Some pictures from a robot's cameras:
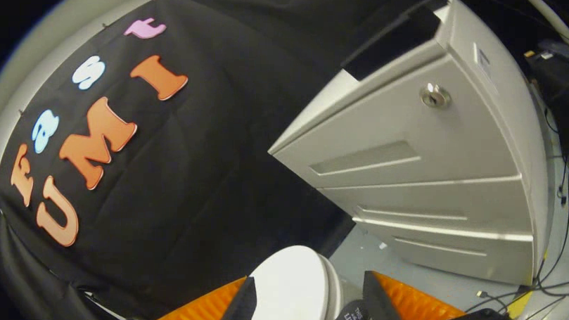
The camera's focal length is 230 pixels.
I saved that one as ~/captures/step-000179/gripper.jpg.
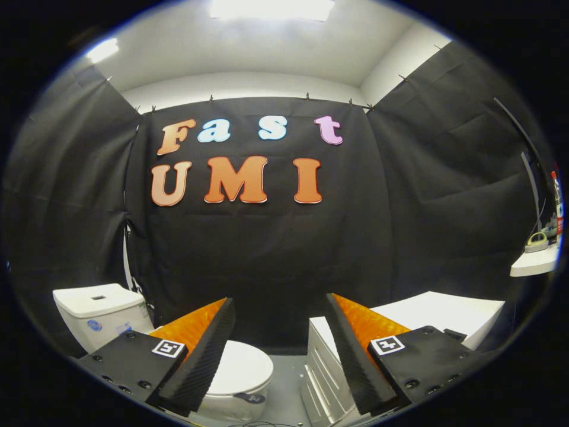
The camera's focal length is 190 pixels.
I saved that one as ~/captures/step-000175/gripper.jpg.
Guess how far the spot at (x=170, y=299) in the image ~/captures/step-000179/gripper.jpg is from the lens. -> Approx. 865 millimetres.
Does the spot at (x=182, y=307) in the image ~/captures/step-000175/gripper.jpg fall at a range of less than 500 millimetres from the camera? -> No.
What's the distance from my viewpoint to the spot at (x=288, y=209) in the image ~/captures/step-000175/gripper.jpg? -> Approx. 1145 millimetres.
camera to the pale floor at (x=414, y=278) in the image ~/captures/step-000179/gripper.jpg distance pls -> Approx. 560 millimetres.
